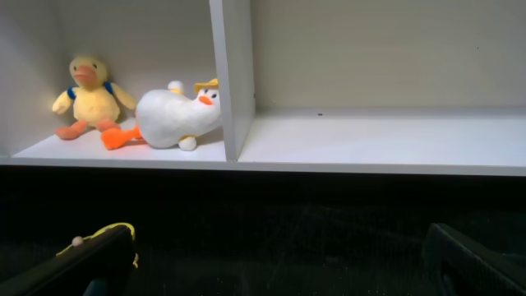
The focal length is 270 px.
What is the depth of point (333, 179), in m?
0.431
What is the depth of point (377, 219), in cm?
35.1
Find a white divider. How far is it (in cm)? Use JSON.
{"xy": [234, 118], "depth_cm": 31.1}
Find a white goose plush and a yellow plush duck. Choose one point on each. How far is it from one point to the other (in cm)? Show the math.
White goose plush: pixel (176, 118), depth ≈ 33.1 cm
Yellow plush duck: pixel (95, 107), depth ≈ 41.5 cm
Offset in the image plane ≈ 15.5 cm
Depth offset = 41.5 - 33.1 = 8.4 cm
Distance = sqrt(offset in the image plane^2 + depth offset^2) = sqrt(15.5^2 + 8.4^2) = 17.6 cm
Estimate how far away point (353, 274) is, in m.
0.282
